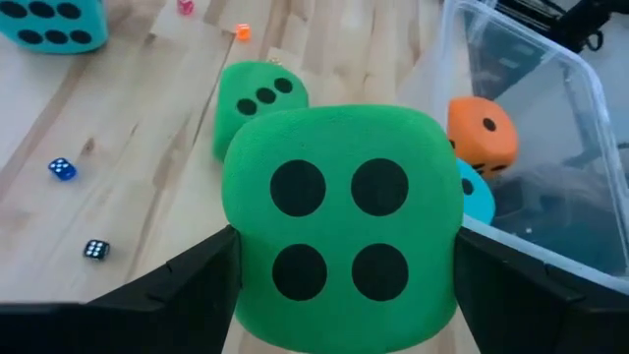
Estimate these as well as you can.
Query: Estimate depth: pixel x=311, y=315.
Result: Somewhere near 9.8 centimetres.
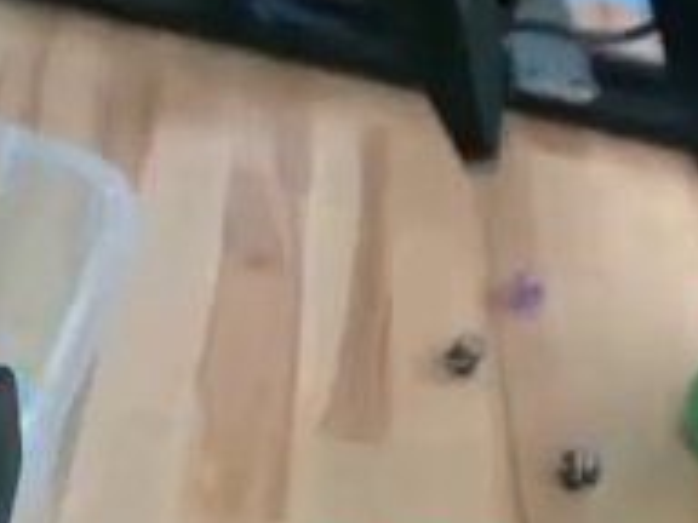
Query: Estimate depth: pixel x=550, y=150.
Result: Somewhere near 71.9 centimetres.
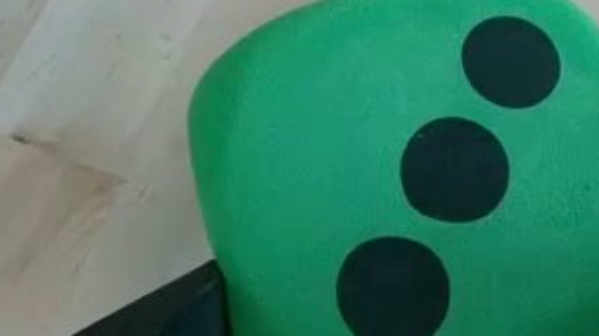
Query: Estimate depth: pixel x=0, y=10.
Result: Somewhere near 20.2 centimetres.
